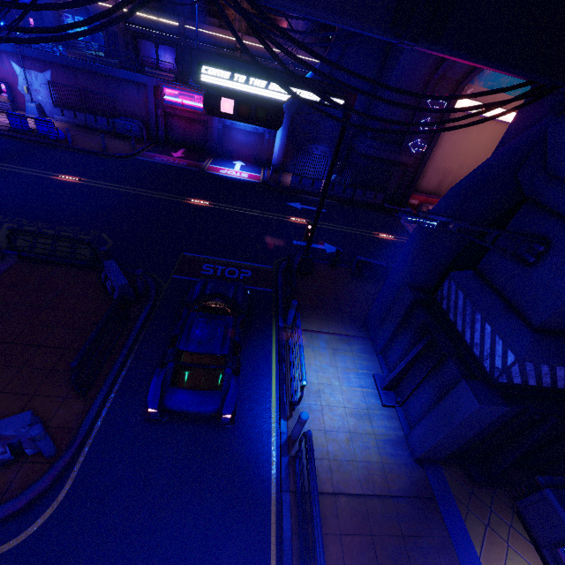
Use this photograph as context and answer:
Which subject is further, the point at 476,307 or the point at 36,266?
the point at 36,266

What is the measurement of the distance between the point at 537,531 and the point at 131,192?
21.0 meters

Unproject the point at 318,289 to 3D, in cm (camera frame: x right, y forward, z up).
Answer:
(158, 1252, -29)

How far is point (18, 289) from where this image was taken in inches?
361

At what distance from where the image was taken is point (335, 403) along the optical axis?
8.22 m

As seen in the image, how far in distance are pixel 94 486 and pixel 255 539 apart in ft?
11.4

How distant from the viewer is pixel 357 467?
274 inches

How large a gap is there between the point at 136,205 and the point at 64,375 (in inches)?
430

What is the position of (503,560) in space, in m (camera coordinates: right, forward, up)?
(4.76, 6.08, -5.97)

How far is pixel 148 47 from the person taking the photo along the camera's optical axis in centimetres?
2650

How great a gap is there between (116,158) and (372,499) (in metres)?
24.3

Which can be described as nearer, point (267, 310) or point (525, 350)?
point (525, 350)

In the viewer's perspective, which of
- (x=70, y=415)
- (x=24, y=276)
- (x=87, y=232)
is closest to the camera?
(x=70, y=415)

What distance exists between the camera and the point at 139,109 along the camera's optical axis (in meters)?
24.2

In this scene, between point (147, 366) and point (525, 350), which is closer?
point (525, 350)

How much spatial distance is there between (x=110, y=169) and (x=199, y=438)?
1872cm

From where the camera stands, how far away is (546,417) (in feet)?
20.4

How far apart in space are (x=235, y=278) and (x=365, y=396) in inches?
271

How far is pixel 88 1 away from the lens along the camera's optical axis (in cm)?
591

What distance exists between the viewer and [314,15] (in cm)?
613

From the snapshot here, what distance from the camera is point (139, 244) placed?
12.8 metres

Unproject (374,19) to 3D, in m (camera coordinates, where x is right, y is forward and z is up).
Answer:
(2.01, 6.16, 5.73)

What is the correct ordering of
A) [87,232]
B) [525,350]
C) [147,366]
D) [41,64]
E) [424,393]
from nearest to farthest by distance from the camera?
[525,350], [424,393], [147,366], [87,232], [41,64]
